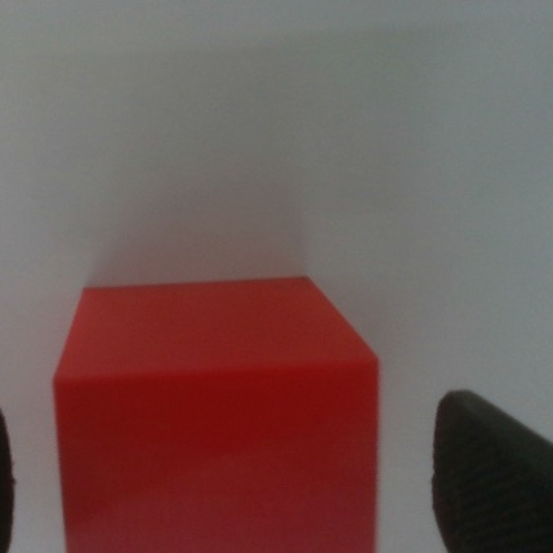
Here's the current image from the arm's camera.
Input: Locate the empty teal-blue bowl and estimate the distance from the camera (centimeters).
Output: Not visible.
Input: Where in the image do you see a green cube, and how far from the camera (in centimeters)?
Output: Not in this picture.
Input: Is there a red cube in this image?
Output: Yep.
